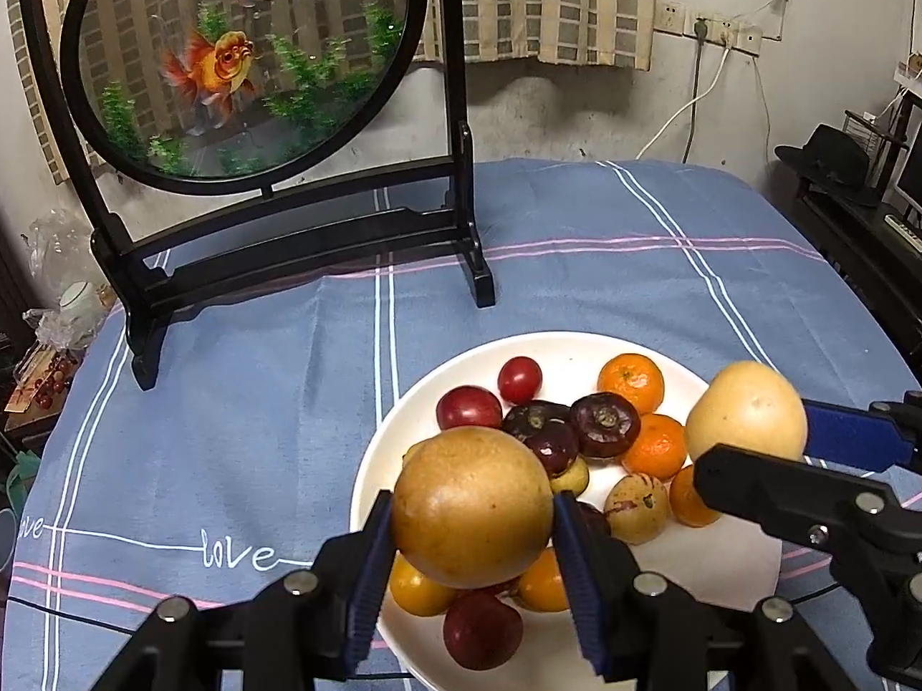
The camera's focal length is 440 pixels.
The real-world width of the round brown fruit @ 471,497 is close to 4.2 cm.
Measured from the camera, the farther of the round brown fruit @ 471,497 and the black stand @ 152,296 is the black stand.
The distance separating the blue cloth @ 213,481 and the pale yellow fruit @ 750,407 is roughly 31.8 cm.
